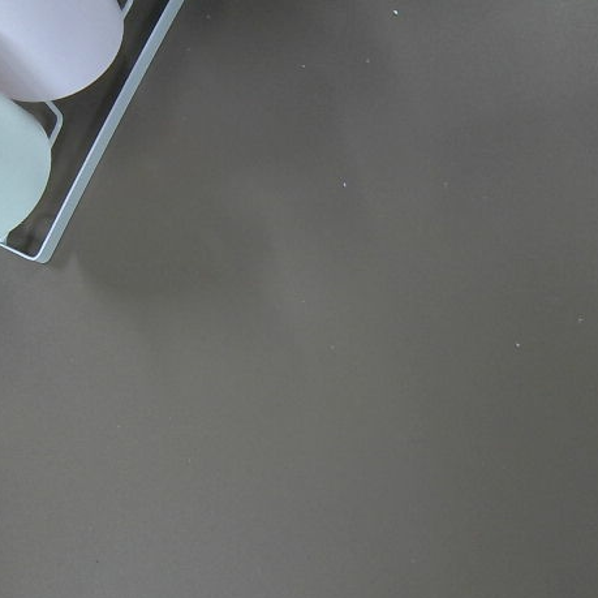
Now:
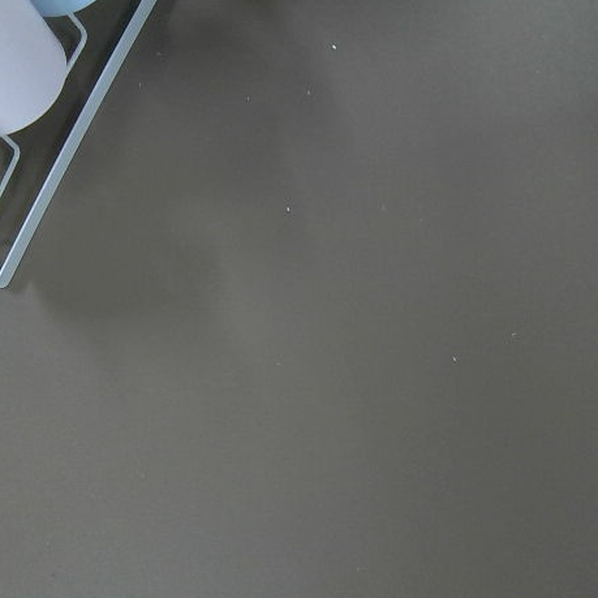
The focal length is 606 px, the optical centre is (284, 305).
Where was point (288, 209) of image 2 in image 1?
[345, 184]
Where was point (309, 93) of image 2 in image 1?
[368, 61]
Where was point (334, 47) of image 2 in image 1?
[395, 13]
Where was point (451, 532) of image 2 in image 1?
[511, 523]
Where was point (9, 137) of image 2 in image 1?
[53, 103]
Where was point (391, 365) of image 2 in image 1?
[452, 350]
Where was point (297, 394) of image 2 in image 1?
[353, 378]
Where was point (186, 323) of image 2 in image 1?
[237, 303]
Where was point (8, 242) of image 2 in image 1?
[50, 216]
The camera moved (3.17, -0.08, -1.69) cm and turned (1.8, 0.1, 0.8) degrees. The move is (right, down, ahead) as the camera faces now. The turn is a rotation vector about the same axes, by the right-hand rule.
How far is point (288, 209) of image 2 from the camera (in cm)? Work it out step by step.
Same point in image 1: (345, 184)
Lens distortion: small
Without the rotation = (345, 184) rotated by (-1.8, -0.1, -0.8) degrees = (342, 203)
Parallax in x = 342 − 288 = 54 px
Pixels from centre = 342 − 284 = 58 px
Depth = (focal length × move right − pixels from centre × move ahead) ÷ parallax = (606 × 3.17 − 58 × (-1.69)) ÷ 54 = (1921.02 − (-98.02)) ÷ 54 = 2019.04 ÷ 54 = 37.4 cm
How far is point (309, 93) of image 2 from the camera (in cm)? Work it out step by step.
Same point in image 1: (368, 61)
Lens distortion: small
Without the rotation = (368, 61) rotated by (-1.8, -0.1, -0.8) degrees = (363, 82)
Parallax in x = 363 − 309 = 54 px
Pixels from centre = 363 − 284 = 79 px
Depth = (focal length × move right − pixels from centre × move ahead) ÷ parallax = (606 × 3.17 − 79 × (-1.69)) ÷ 54 = (1921.02 − (-133.51)) ÷ 54 = 2054.53 ÷ 54 = 38.0 cm
